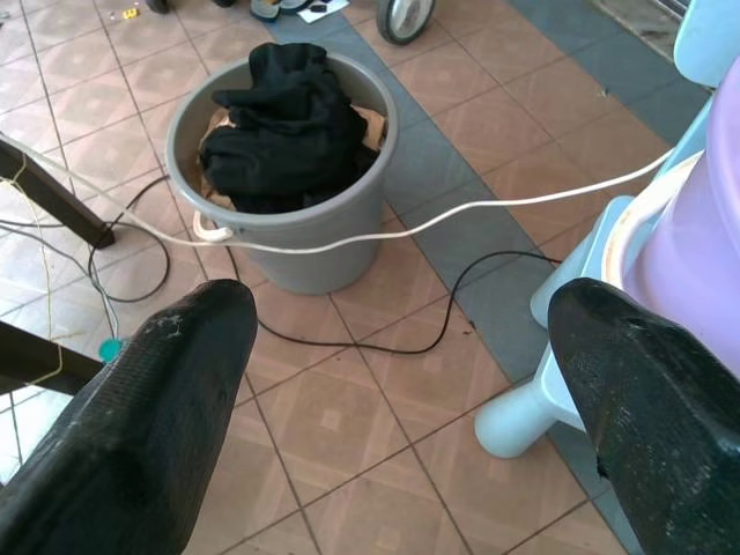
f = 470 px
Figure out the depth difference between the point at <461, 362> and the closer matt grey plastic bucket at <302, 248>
14.7 cm
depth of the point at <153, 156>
102.7 cm
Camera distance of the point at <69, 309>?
89.5 cm
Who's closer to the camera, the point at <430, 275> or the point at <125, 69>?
the point at <430, 275>
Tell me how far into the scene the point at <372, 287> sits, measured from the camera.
88.5 cm
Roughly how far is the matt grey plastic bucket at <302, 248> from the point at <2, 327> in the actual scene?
37.3 cm
